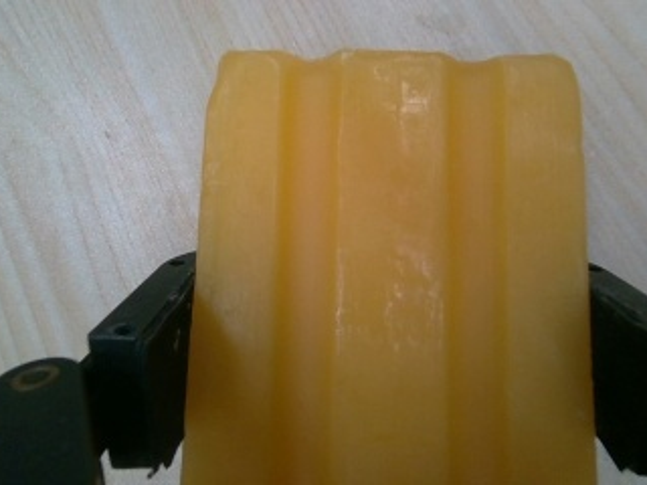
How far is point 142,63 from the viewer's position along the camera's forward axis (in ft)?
0.389

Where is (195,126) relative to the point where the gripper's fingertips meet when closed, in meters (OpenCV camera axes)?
(-0.045, -0.037, 0.004)

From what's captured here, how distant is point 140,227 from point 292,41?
6.3 cm

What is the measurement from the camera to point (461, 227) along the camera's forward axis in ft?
0.254

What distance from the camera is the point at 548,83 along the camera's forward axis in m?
0.081

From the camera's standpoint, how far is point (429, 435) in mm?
73

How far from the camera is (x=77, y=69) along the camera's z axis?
0.119 m

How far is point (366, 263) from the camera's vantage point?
76 millimetres

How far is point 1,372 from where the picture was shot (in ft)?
0.365

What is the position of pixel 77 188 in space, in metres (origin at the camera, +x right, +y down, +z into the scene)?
(-0.064, -0.014, 0.116)

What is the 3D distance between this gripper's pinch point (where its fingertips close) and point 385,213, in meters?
0.037

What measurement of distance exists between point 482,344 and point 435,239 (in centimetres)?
2.0

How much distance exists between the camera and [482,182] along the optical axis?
78 millimetres

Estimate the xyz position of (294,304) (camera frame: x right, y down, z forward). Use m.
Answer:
(-0.005, 0.011, 0.077)

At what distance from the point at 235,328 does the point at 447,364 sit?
37 mm

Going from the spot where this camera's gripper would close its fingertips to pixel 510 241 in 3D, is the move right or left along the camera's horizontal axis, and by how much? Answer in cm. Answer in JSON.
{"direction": "right", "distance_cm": 2.2}

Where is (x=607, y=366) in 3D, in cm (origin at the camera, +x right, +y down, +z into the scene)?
(4.8, 2.1, 7.3)

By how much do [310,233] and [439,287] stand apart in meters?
0.025

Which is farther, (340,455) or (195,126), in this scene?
(195,126)

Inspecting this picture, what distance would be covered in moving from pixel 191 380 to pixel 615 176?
0.109 meters

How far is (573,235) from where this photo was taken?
7.7cm

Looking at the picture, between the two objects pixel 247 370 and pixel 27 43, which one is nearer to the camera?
pixel 247 370

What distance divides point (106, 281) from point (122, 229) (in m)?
0.014

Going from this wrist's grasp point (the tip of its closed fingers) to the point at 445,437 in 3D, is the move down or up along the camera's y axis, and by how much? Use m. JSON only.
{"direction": "down", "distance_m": 0.026}
